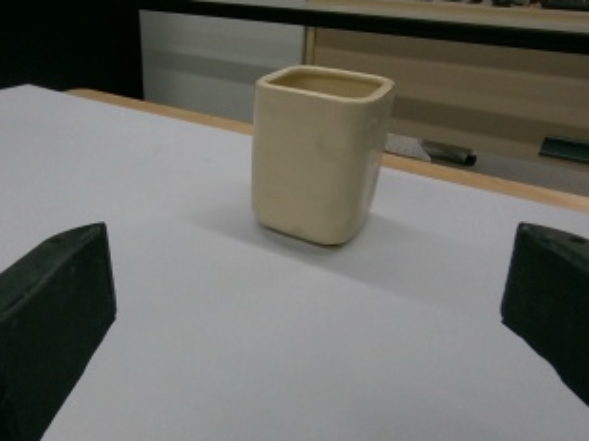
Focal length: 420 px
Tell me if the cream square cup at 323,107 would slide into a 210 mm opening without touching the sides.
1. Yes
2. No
1
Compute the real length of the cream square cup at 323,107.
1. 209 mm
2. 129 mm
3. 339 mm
2
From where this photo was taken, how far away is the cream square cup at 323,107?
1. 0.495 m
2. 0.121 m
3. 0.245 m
3
